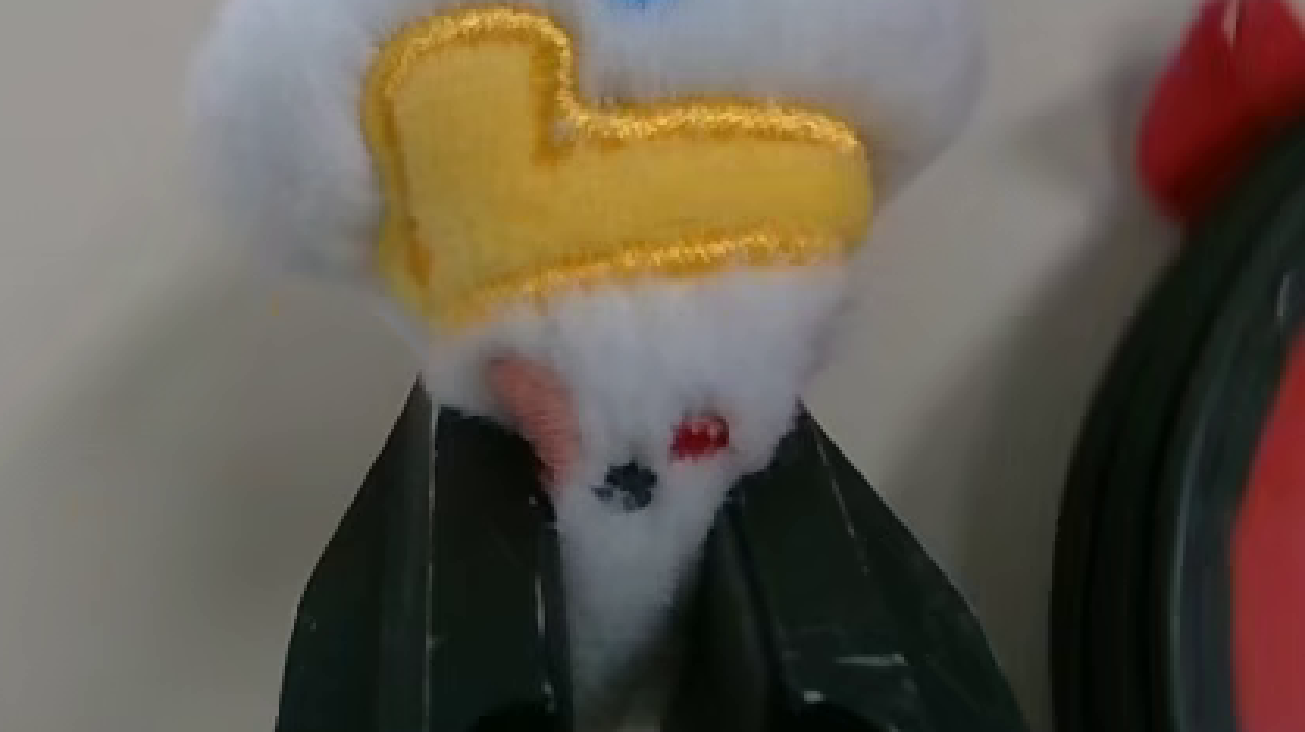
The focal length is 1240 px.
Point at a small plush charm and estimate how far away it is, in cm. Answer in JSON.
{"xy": [586, 107], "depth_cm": 7.4}
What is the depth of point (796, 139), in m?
0.074
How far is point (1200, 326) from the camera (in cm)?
12.1
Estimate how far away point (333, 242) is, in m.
0.080
